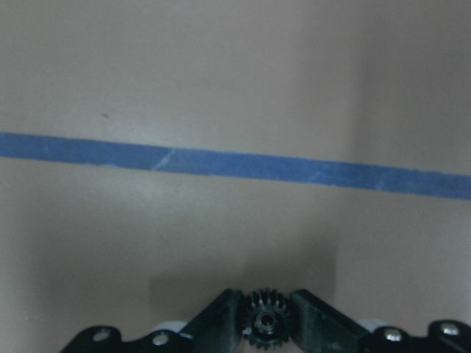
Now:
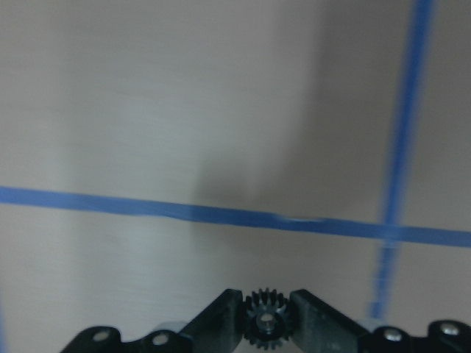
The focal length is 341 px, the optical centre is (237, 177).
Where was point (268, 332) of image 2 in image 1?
moved
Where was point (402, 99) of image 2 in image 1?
out of view
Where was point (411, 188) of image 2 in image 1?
out of view
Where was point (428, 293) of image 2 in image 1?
[27, 240]
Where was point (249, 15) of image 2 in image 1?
out of view
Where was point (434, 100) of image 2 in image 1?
out of view
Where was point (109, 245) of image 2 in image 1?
out of view
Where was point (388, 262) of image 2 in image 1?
out of view
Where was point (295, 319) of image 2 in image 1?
on the gripper
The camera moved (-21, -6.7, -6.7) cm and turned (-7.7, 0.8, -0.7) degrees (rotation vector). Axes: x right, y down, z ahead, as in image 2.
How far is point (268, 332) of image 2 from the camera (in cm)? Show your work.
Match in image 1: it moved, so can't triangulate
Depth by eye ≈ 13.7 cm
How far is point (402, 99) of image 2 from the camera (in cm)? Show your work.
Match in image 1: out of view, so can't triangulate
Depth by eye ≈ 18.1 cm
